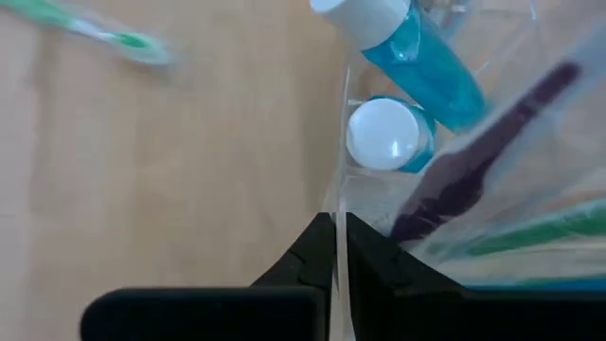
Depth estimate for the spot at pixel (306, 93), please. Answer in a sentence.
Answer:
That's 192 millimeters.
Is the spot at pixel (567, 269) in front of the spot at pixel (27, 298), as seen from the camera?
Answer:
no
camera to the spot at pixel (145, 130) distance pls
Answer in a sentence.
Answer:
It's about 176 millimeters away.
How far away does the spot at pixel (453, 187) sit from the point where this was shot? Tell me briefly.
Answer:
Looks like 183 millimeters.
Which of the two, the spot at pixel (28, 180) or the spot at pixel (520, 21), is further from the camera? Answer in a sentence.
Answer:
The spot at pixel (520, 21) sits farther back.
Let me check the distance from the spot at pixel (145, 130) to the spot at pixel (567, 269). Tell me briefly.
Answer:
Approximately 258 millimeters.
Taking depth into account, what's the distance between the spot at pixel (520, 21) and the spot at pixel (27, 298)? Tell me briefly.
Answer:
Estimated: 349 millimeters.
